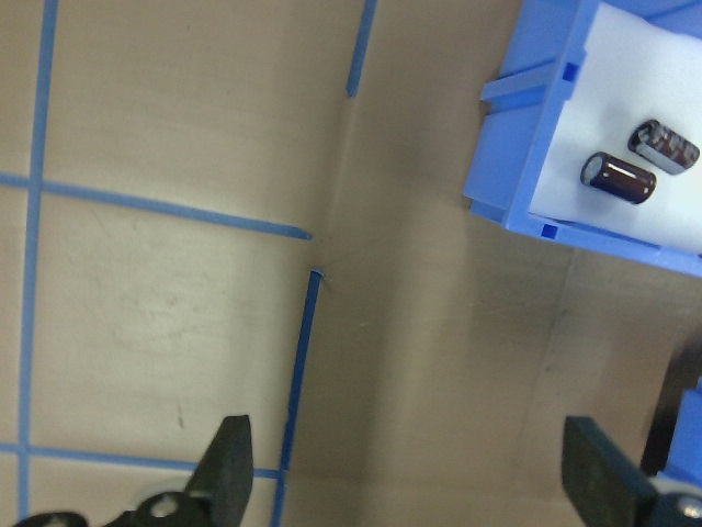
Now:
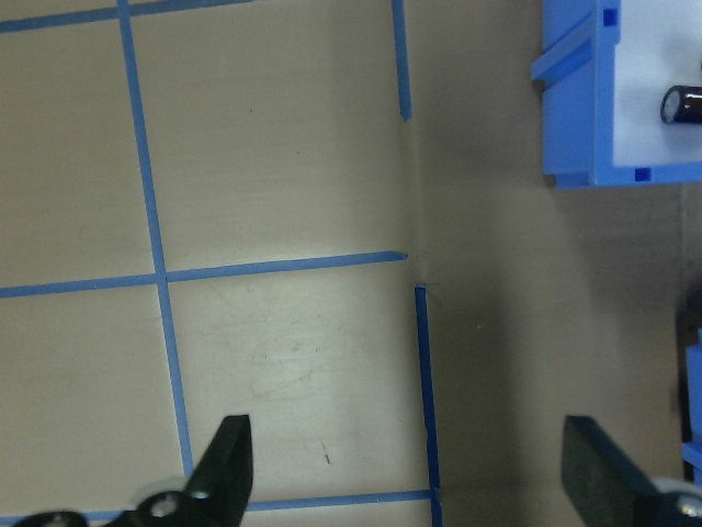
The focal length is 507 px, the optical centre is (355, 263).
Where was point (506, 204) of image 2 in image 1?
[421, 214]
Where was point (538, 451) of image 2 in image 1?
[385, 451]
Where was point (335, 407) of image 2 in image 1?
[198, 370]
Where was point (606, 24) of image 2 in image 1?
[564, 77]
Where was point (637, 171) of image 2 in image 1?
[546, 227]
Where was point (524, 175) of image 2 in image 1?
[446, 190]
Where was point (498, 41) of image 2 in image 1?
[459, 50]
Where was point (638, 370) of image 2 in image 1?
[493, 397]
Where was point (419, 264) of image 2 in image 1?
[322, 248]
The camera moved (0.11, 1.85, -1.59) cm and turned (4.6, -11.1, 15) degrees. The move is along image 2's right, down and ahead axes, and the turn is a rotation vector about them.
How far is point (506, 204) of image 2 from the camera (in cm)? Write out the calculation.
Match in image 1: (421, 214)
Lens distortion: small
With the camera's turn undone = (421, 214) rotated by (-4.6, 11.1, -15) degrees = (513, 224)
Parallax in y = 224 - 204 = 20 px
Pixels from centre = 224 - 263 = -39 px
Depth = (focal length × move down - pixels from centre × move ahead) / parallax = (507 × 1.85 - (-39) × (-1.59)) / 20 = (937.95 - 62.01) / 20 = 875.94 / 20 = 43.8 cm
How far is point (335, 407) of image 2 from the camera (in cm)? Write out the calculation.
Match in image 1: (198, 370)
Lens distortion: small
With the camera's turn undone = (198, 370) rotated by (-4.6, 11.1, -15) degrees = (335, 433)
Parallax in y = 433 - 407 = 26 px
Pixels from centre = 433 - 263 = 170 px
Depth = (focal length × move down - pixels from centre × move ahead) / parallax = (507 × 1.85 - 170 × (-1.59)) / 26 = (937.95 - (-270.3)) / 26 = 1208.25 / 26 = 46.5 cm
